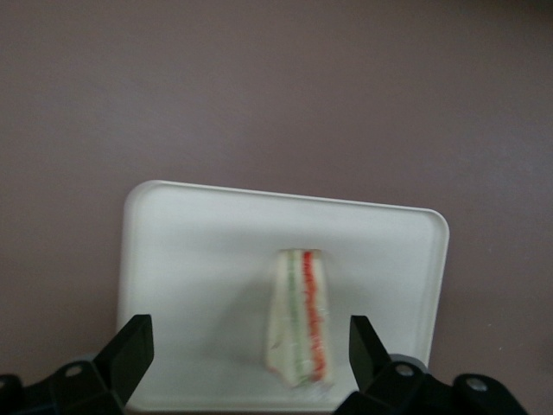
- Measured only along the gripper's pointing direction, how far away from the fingertips is the cream tray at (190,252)?
- About 21.0 cm
- In gripper-forward terms, how far away is the sandwich from the tips?
- About 18.2 cm
- Compared with the jaws, is the cream tray on the left or the right?
- Left
